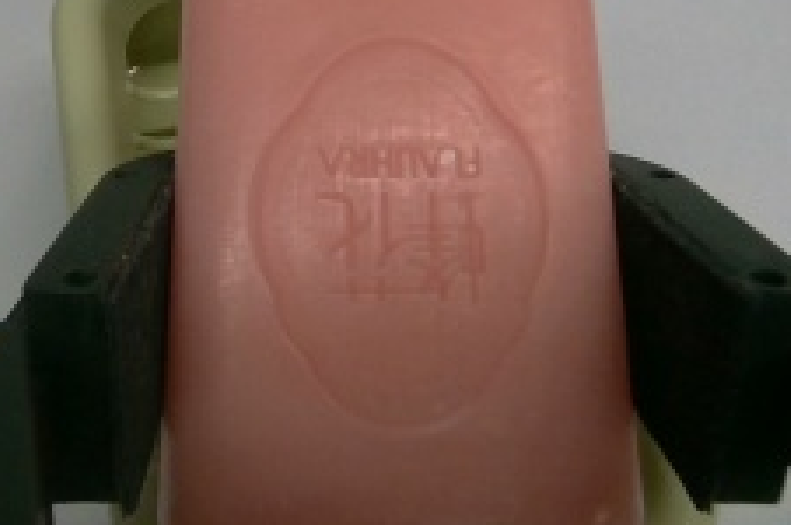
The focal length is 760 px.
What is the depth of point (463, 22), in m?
0.08
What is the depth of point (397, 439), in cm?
7.0
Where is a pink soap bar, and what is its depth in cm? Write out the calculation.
Position in the image: (400, 442)
Endpoints: (176, 260), (614, 260)
Size in the image = 614 − 176 = 438 px
Physical size ≈ 4.4 cm
Distance = focal length × physical size ÷ size in the image = 760 × 4.4 ÷ 438 = 7.6 cm
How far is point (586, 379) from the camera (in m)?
0.07
